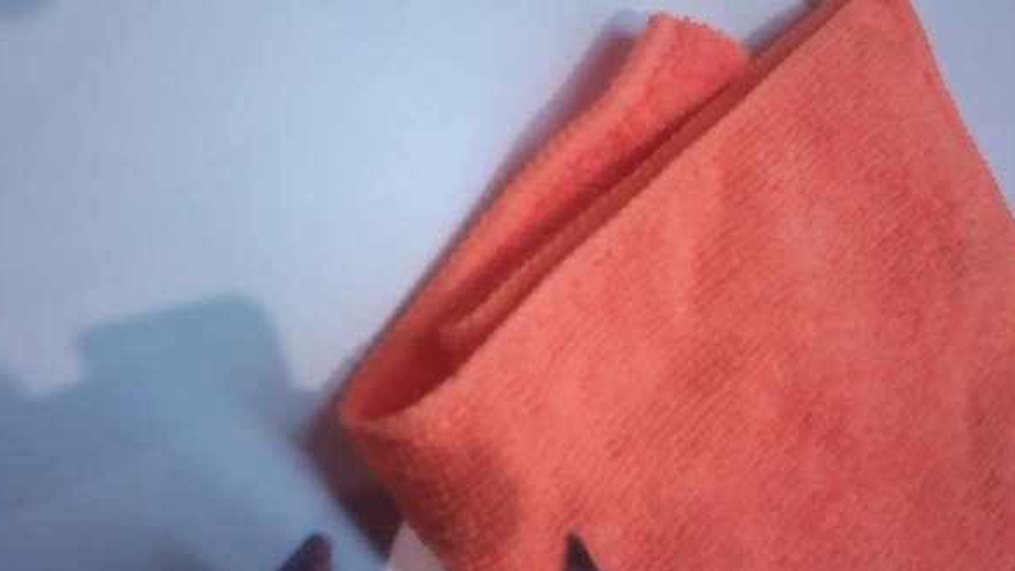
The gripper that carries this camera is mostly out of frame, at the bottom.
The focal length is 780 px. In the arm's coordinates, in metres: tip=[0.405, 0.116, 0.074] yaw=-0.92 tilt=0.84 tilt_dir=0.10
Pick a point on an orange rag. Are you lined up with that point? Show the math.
Orange rag: at (740, 345)
Spot straight below the gripper: (341, 518)
Error right in the image ≈ 0.074 m
Error up in the image ≈ 0.031 m
Image right, in the arm's axes = (cos(yaw), sin(yaw)) = (cos(-0.92), sin(-0.92)) = (0.606, -0.796)
Image up, in the arm's axes = (-sin(yaw), cos(yaw)) = (0.796, 0.606)
Move = error right × image right + error up × image up = 0.074 × (0.606, -0.796) + 0.031 × (0.796, 0.606) = (0.070, -0.040) m
Target = tip + move = (0.405, 0.116) + (0.070, -0.040) = (0.475, 0.076) m
Length of the move = √(0.070² + (-0.040)²) = 0.081 m
Lined up (within 0.02 m)? 0.081 ≥ 0.02, so no
